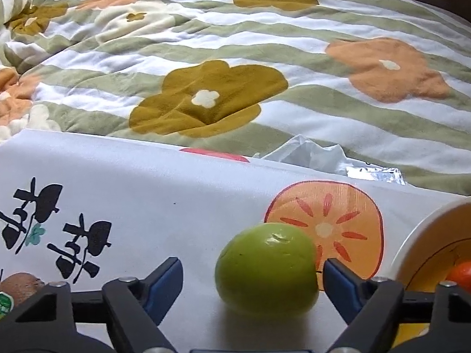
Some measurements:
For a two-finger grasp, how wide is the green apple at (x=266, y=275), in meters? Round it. approximately 0.05 meters
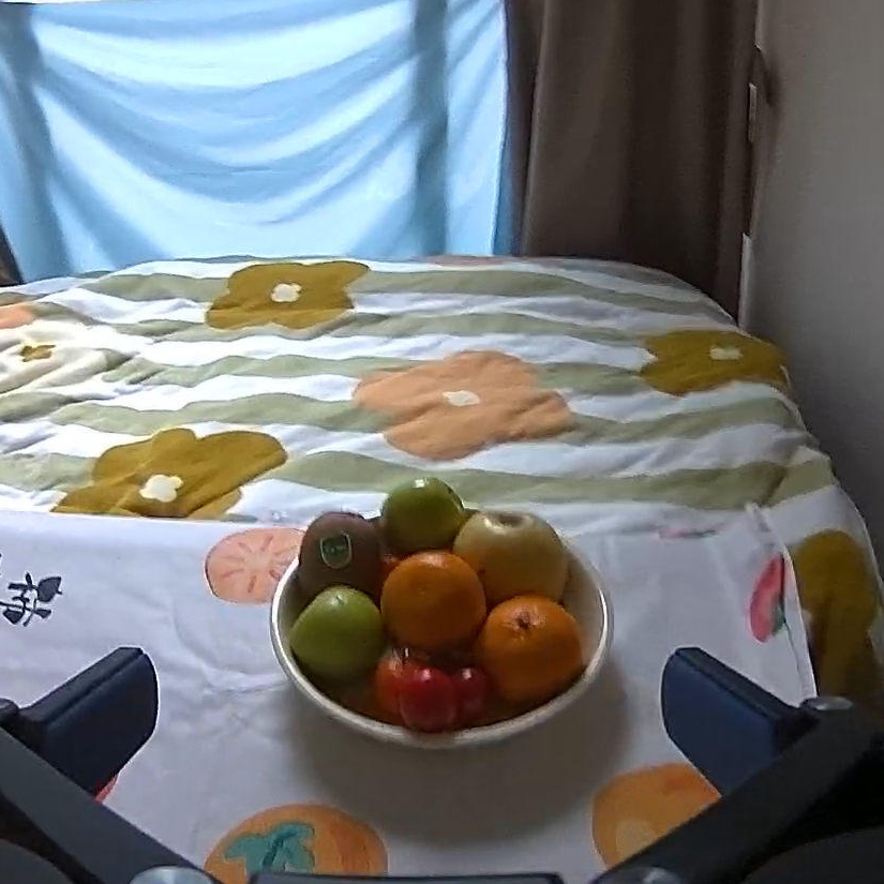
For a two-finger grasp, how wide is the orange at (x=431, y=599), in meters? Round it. approximately 0.06 meters
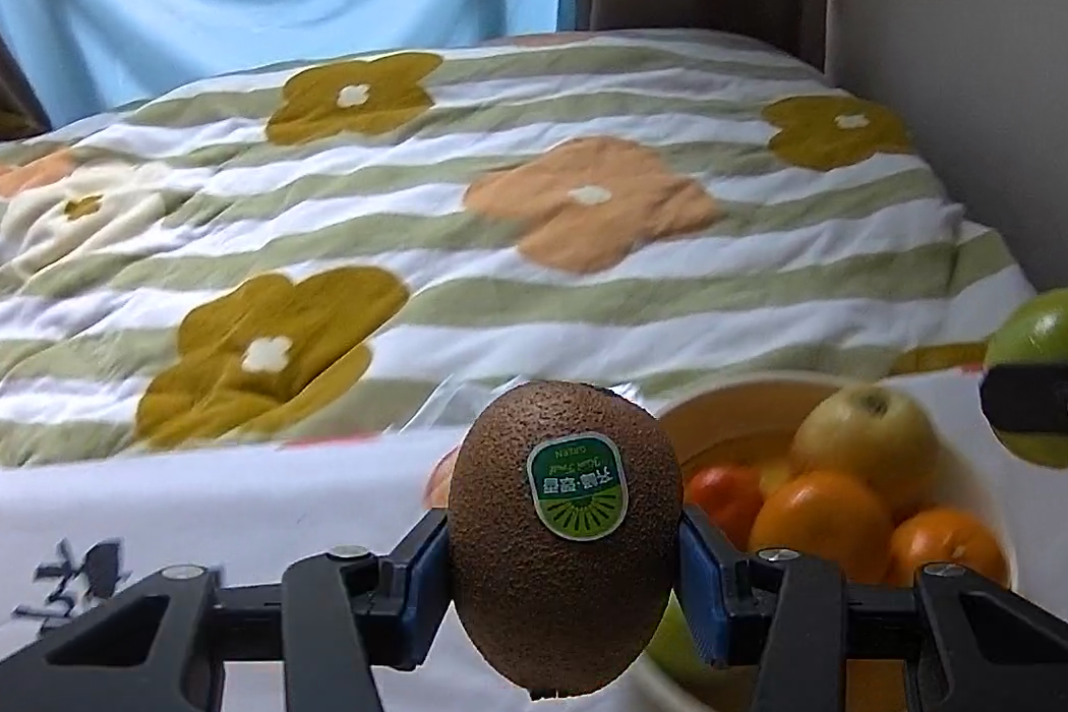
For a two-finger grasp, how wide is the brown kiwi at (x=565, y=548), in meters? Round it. approximately 0.04 meters
